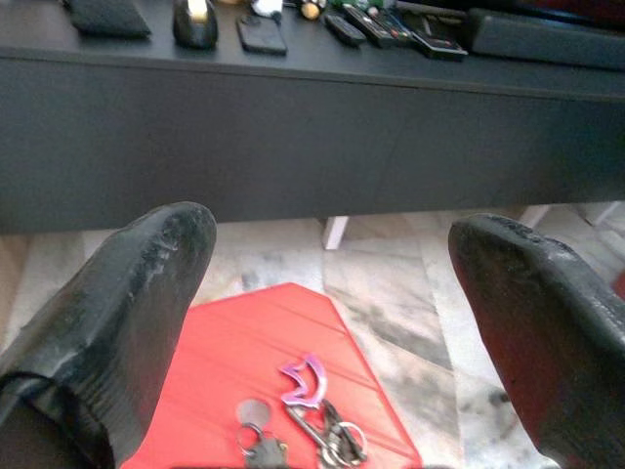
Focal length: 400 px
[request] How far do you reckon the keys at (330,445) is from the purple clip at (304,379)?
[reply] Just about 6.6 cm.
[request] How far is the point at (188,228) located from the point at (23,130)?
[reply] Straight line: 64.3 cm.
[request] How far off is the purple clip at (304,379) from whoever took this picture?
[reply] The camera is 39.3 cm from the purple clip at (304,379).
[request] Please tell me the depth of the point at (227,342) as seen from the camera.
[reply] 40.7 cm.
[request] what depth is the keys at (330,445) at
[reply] It's 34.8 cm away.
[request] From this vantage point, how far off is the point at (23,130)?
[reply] 57.3 cm from the camera.
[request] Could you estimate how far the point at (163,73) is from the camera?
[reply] Maybe 57.6 cm.
